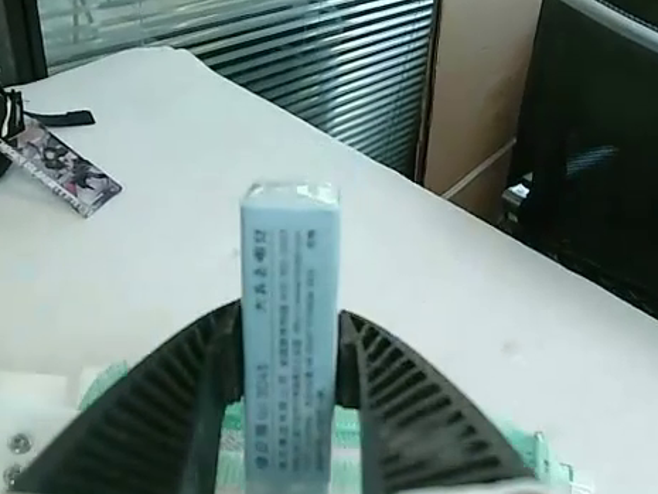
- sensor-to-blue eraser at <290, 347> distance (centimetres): 12.6
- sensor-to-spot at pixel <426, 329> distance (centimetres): 48.4
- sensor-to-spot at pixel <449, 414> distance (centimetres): 10.4
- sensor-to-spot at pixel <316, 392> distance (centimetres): 13.0
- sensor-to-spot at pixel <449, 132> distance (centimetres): 130.0
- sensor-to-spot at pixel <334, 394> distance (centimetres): 13.0
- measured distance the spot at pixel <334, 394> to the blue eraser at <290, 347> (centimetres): 1.4
